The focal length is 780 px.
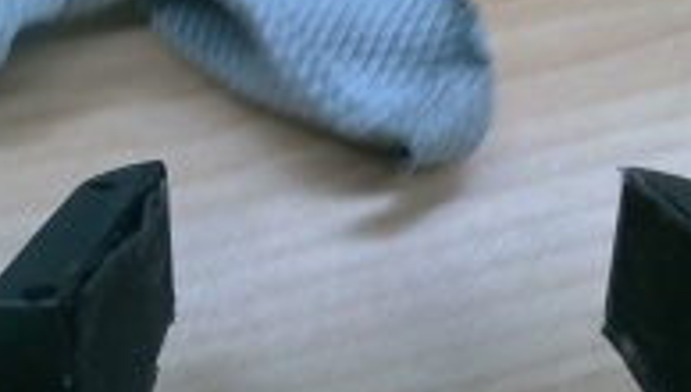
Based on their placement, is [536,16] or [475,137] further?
[536,16]

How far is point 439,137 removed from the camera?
12.5 cm

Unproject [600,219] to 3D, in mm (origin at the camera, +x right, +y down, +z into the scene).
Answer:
(44, 4, 136)

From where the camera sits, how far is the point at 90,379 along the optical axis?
7.0 centimetres

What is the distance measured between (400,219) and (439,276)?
0.012 metres

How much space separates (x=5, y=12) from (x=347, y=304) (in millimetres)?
78

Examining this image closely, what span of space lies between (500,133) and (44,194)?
8.2 cm

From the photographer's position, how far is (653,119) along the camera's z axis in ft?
0.485

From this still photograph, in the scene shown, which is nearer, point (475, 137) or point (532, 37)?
point (475, 137)

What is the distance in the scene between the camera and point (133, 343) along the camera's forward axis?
0.083 metres

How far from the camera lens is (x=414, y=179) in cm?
13.8

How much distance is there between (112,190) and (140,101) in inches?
2.25

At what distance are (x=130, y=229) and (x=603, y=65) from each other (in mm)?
106

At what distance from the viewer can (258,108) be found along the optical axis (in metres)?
0.143

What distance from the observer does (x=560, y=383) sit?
122 millimetres

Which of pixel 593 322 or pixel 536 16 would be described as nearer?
pixel 593 322

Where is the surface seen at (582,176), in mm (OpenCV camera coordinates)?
(42, -4, 141)

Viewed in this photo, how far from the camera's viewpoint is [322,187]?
13.6cm

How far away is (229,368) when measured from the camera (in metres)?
0.119

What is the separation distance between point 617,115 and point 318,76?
60mm

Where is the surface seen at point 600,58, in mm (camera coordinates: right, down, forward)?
(50, -27, 154)
